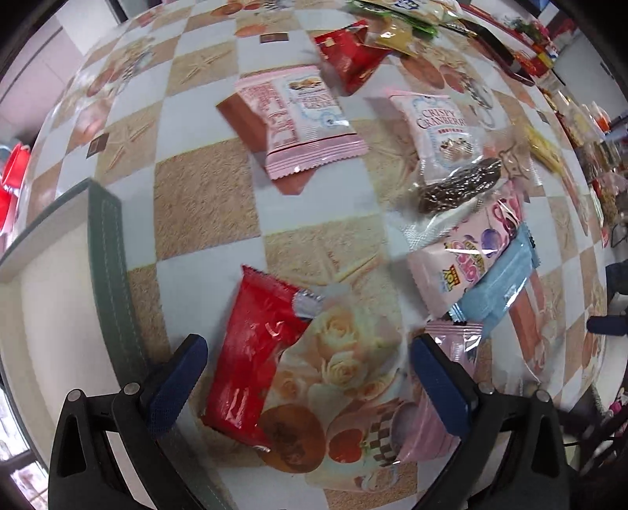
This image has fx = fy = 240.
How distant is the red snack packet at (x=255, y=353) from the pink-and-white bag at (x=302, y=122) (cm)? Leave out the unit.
11.8
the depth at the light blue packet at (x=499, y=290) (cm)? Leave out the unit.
11.2
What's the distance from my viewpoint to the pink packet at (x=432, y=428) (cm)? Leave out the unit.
10.6
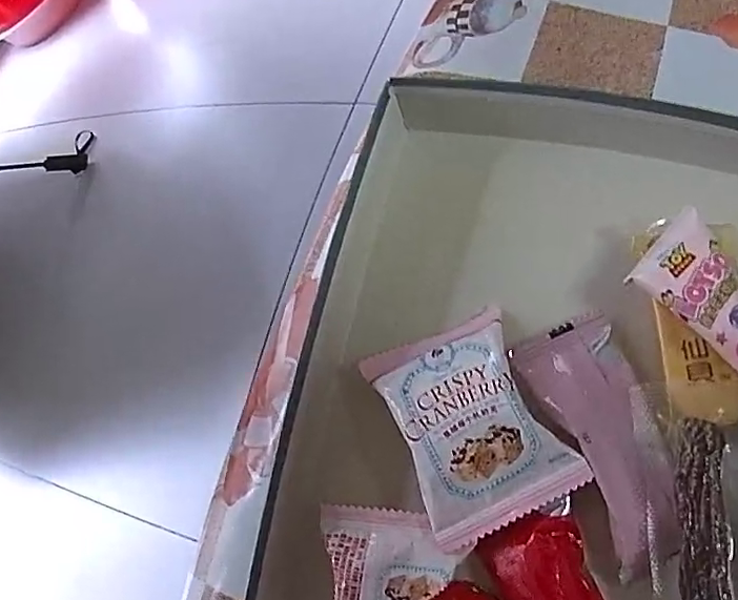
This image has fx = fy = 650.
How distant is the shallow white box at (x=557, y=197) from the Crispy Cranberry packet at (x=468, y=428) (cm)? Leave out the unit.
11.3
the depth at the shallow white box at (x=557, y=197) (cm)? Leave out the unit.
26.8
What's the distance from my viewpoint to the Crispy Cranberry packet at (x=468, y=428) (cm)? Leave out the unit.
21.7
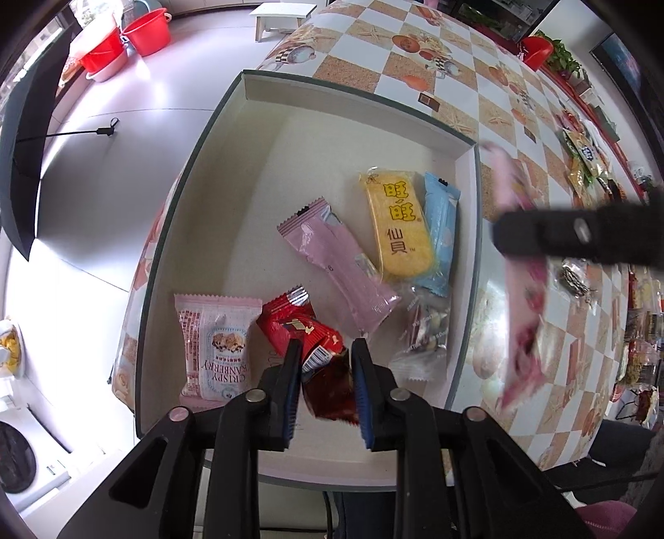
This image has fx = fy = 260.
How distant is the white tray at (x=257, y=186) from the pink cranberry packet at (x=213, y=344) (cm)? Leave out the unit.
11.4
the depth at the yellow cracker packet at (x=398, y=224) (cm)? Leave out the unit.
16.1
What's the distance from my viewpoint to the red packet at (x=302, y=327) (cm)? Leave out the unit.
13.5
